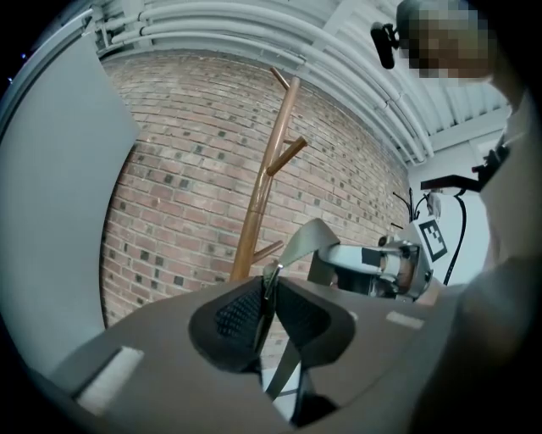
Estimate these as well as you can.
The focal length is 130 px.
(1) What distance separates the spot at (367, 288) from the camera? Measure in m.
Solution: 0.121
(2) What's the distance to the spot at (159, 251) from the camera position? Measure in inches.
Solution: 17.0
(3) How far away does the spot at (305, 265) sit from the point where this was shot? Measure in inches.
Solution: 24.7
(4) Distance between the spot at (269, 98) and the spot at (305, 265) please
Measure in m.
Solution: 1.035
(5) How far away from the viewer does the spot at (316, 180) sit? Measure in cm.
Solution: 68.7
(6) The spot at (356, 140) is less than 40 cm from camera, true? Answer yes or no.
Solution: no
